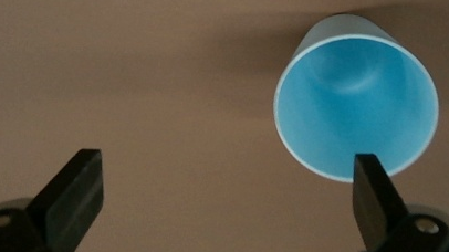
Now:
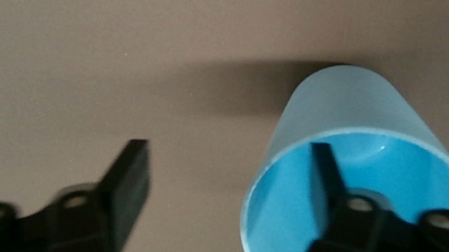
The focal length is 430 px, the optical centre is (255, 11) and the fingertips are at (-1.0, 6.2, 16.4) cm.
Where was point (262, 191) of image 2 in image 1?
[285, 93]
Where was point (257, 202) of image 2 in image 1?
[278, 101]
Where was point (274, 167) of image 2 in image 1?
[290, 75]
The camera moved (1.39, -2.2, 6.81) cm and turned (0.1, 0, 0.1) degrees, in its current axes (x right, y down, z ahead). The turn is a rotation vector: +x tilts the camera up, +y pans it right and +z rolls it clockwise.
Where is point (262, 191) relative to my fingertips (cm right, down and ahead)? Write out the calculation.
Same point in image 1: (285, 93)
Lens distortion: small
With the camera's turn undone = (285, 93) rotated by (-0.1, 0, -0.1) degrees = (285, 94)
Parallax in y = 94 - 191 = -97 px
Pixels from centre = 94 - 11 = 83 px
Depth = (focal length · move down - pixels from centre · move ahead) / parallax = (430 · (-2.2) - 83 · 6.81) / (-97) = (-946 - 565.23) / (-97) = -1511.23 / (-97) = 15.6 cm
Right of the camera = (x - centre x) · depth / focal length = (262 - 255) · 15.6 / 430 = 0.3 cm
Down from the camera = (y - centre y) · depth / focal length = (191 - 11) · 15.6 / 430 = 6.5 cm
From the fingertips = (right, down, depth) - fingertips = (0.3, 6.5, 15.6) - (-1.0, 6.2, 16.4) = (1.3, 0.3, -0.8) cm
If I closed now, would that point be between the fingertips? yes
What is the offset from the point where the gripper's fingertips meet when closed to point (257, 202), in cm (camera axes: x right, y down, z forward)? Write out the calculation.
Same point in image 1: (278, 101)
Lens distortion: small
With the camera's turn undone = (278, 101) rotated by (-0.1, 0, -0.1) degrees = (278, 102)
Parallax in y = 102 - 202 = -100 px
Pixels from centre = 102 - 11 = 91 px
Depth = (focal length · move down - pixels from centre · move ahead) / parallax = (430 · (-2.2) - 91 · 6.81) / (-100) = (-946 - 619.71) / (-100) = -1565.71 / (-100) = 15.7 cm
Right of the camera = (x - centre x) · depth / focal length = (257 - 255) · 15.7 / 430 = 0.1 cm
Down from the camera = (y - centre y) · depth / focal length = (202 - 11) · 15.7 / 430 = 7.0 cm
From the fingertips = (right, down, depth) - fingertips = (0.1, 7.0, 15.7) - (-1.0, 6.2, 16.4) = (1.1, 0.8, -0.7) cm
If I closed now, would that point be between the fingertips? yes
